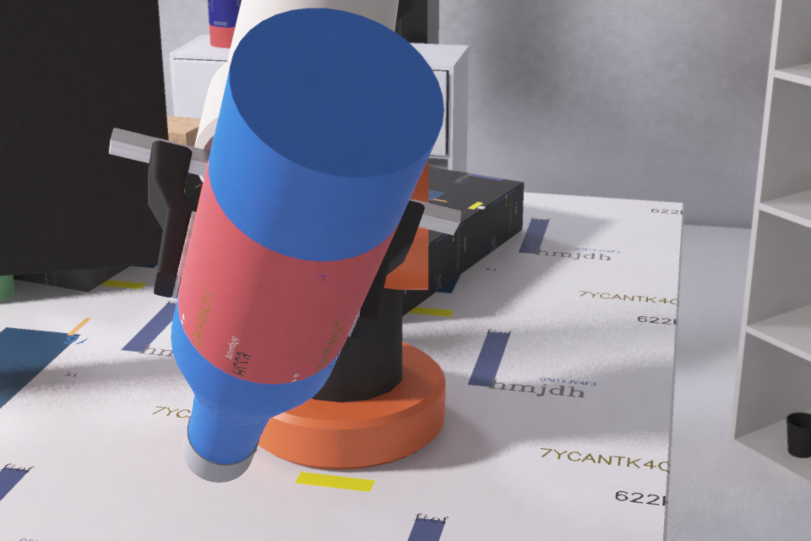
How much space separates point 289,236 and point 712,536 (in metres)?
2.18

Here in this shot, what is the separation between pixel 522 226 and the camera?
120.0cm

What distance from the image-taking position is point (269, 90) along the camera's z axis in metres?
0.34

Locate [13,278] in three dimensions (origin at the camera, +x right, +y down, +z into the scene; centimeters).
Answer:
(-33.2, 0.7, 106.4)

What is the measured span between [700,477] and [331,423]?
1.94m

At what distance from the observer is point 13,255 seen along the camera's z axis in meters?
0.90

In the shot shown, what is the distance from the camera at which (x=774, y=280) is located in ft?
8.52

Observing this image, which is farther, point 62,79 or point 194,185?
point 194,185

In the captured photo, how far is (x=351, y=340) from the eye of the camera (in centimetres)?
79.2

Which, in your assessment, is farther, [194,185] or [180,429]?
[194,185]

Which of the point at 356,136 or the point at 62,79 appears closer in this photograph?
the point at 356,136

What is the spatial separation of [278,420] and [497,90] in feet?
10.61

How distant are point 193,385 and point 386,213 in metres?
0.12

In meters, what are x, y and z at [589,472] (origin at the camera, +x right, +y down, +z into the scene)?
(0.116, 0.127, 0.793)

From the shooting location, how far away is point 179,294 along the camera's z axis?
424 millimetres

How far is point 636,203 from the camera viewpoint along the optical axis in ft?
4.18

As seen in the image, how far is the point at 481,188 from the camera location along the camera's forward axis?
3.822 feet
